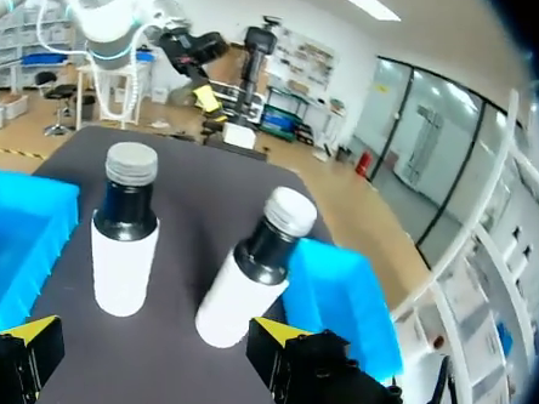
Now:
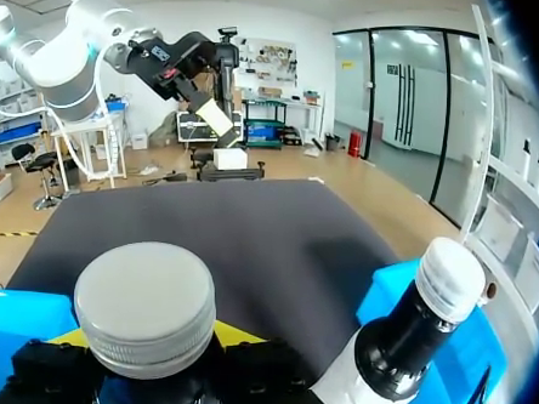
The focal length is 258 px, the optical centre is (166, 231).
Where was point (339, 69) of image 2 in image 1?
[373, 90]
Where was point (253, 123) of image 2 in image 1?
[272, 110]
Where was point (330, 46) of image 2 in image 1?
[372, 67]
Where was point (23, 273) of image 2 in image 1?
[38, 175]
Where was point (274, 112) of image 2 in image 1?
[296, 107]
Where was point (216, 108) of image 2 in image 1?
[211, 92]
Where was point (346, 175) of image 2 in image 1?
[345, 187]
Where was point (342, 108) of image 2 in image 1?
[364, 127]
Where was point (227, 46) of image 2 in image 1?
[267, 33]
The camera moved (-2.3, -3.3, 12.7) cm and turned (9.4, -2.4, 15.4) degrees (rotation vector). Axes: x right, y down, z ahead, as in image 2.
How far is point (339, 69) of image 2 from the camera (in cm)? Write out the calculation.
In image 1: (373, 90)
Lens distortion: too large to triangulate
Depth ≈ 312.2 cm
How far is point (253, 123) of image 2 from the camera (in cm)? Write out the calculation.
In image 1: (272, 110)
Lens distortion: too large to triangulate
Depth ≈ 350.9 cm
